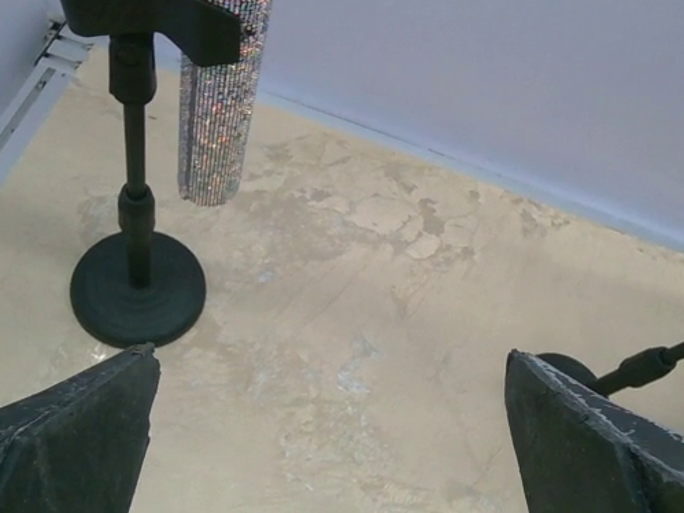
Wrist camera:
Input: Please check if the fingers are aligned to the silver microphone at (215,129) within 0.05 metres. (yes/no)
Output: no
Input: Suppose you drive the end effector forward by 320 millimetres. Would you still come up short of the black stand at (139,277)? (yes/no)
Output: no
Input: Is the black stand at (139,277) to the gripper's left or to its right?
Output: left
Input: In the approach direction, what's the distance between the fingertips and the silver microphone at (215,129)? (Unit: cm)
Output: 18.2
